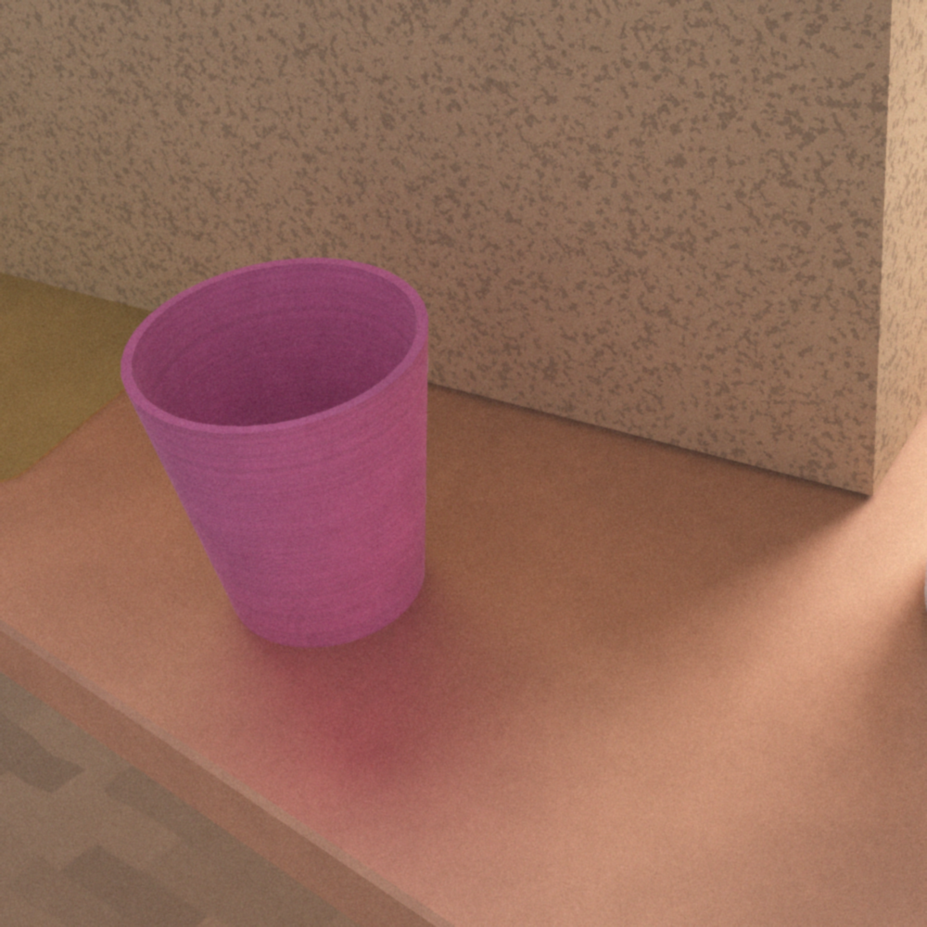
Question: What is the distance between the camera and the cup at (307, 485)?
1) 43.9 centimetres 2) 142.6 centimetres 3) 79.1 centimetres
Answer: 1) 43.9 centimetres

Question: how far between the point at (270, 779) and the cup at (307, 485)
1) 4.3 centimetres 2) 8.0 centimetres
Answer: 2) 8.0 centimetres

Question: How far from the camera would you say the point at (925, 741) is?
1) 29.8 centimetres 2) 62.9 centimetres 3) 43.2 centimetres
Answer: 3) 43.2 centimetres

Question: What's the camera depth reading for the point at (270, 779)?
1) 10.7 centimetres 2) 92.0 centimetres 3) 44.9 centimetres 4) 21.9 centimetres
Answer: 3) 44.9 centimetres

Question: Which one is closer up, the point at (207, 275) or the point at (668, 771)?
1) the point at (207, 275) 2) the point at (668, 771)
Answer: 2) the point at (668, 771)

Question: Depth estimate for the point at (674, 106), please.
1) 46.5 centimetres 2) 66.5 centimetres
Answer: 1) 46.5 centimetres

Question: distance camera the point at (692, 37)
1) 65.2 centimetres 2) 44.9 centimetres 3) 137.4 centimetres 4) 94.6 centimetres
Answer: 2) 44.9 centimetres

